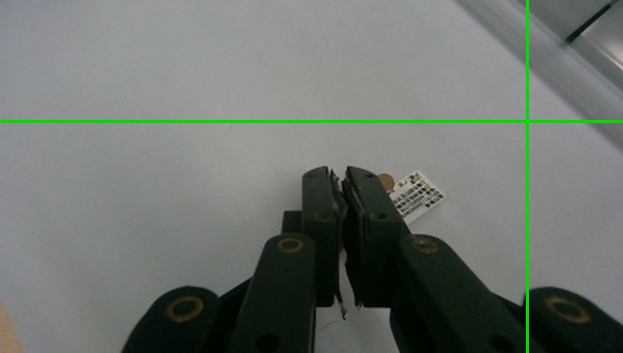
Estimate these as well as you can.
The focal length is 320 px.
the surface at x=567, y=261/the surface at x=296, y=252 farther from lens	The surface at x=567, y=261
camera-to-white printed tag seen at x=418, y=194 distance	11.6cm
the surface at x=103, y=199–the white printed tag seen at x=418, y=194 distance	11.4cm
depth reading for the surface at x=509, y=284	10.9cm
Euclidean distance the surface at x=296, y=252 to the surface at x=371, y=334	5.1cm
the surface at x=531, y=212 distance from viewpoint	11.6cm
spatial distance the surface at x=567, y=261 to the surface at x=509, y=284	2.3cm
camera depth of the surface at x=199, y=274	10.9cm
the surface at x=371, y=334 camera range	10.1cm
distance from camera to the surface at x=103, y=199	11.5cm
